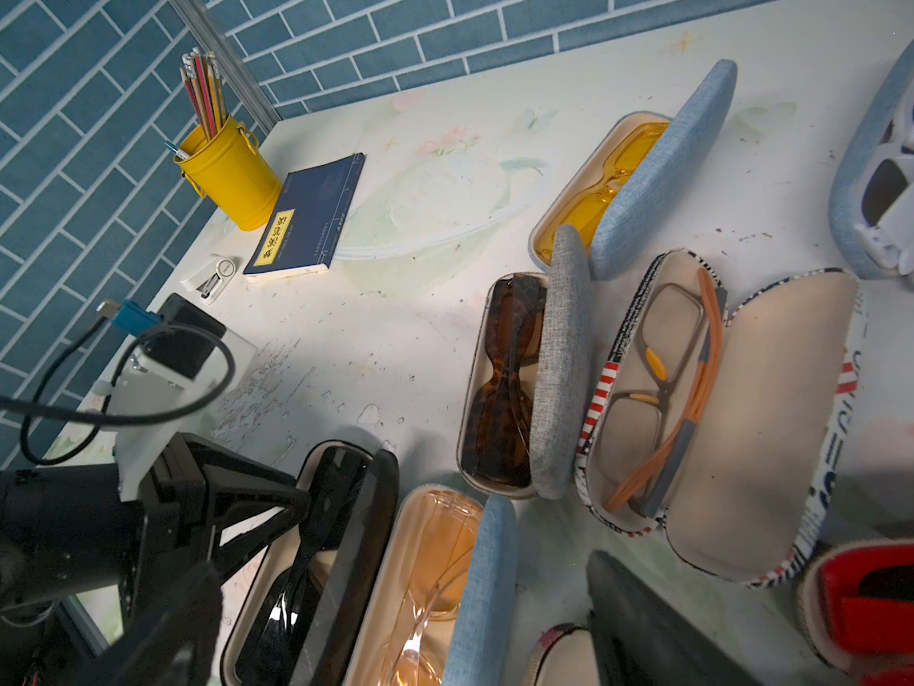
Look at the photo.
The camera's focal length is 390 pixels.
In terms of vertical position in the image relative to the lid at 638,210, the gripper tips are further down.
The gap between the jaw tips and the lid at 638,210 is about 24 cm.
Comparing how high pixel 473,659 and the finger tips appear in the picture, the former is lower.
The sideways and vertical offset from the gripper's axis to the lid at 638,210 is 14 cm right and 6 cm up.
